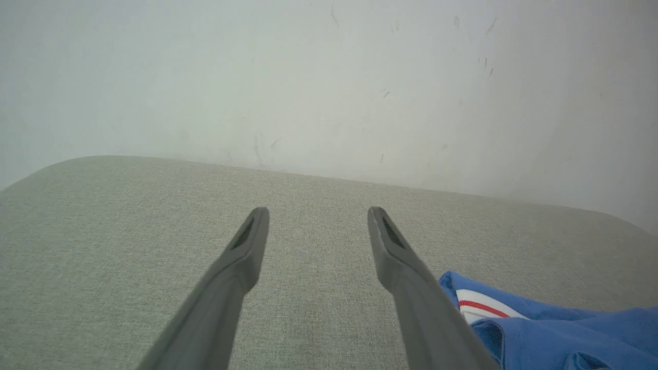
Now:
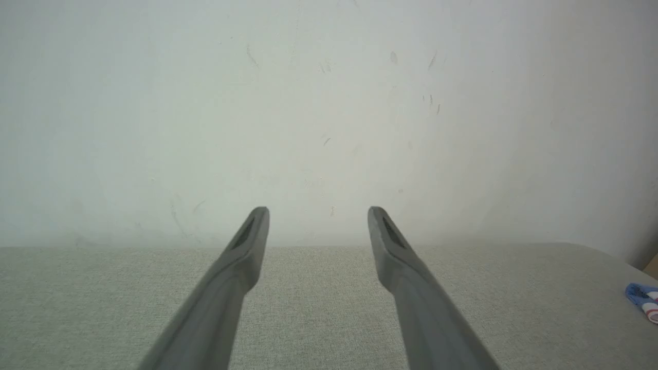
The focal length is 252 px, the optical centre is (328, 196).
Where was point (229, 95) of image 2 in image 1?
[312, 49]
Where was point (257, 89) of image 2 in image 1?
[335, 44]
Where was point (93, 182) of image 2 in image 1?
[198, 114]
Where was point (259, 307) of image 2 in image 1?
[334, 205]
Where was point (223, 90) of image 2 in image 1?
[308, 44]
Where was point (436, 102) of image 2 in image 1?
[490, 66]
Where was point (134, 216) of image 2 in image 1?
[226, 145]
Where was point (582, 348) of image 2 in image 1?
[576, 268]
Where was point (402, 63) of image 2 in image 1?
[463, 28]
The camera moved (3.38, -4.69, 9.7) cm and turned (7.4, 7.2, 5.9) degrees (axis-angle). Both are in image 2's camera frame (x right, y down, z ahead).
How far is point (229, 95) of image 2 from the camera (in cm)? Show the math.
Same point in image 1: (312, 49)
Lens distortion: small
Without the rotation = (312, 49) rotated by (-7.4, -7.2, -5.9) degrees = (269, 91)
Parallax in x = 269 − 229 = 40 px
Pixels from centre = 269 − 328 = -59 px
Depth = (focal length × move right − pixels from centre × move ahead) ÷ parallax = (252 × 3.38 − (-59) × 9.7) ÷ 40 = (851.76 − (-572.3)) ÷ 40 = 1424.06 ÷ 40 = 35.6 cm
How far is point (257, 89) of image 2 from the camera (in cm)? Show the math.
Same point in image 1: (335, 44)
Lens distortion: small
Without the rotation = (335, 44) rotated by (-7.4, -7.2, -5.9) degrees = (291, 86)
Parallax in x = 291 − 257 = 34 px
Pixels from centre = 291 − 328 = -37 px
Depth = (focal length × move right − pixels from centre × move ahead) ÷ parallax = (252 × 3.38 − (-37) × 9.7) ÷ 34 = (851.76 − (-358.9)) ÷ 34 = 1210.66 ÷ 34 = 35.6 cm
